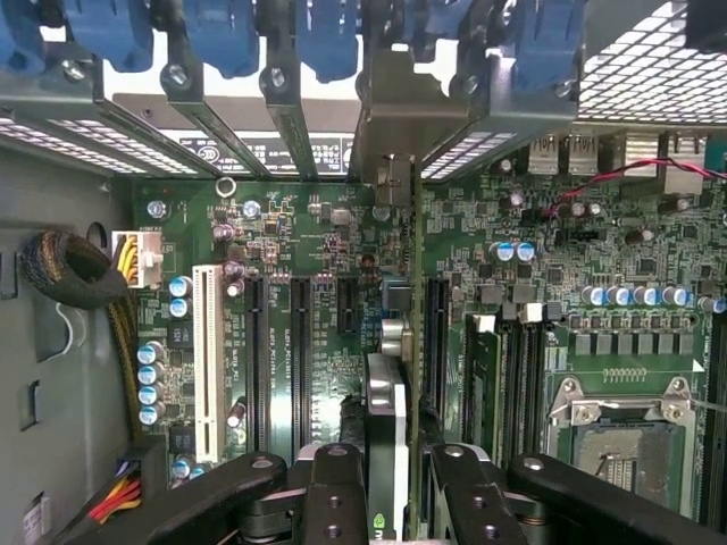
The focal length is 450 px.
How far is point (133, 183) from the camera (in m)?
0.195
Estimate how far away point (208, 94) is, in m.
0.094
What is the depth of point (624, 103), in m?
0.150
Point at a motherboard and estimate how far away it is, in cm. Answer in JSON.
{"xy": [566, 345], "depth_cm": 21.4}
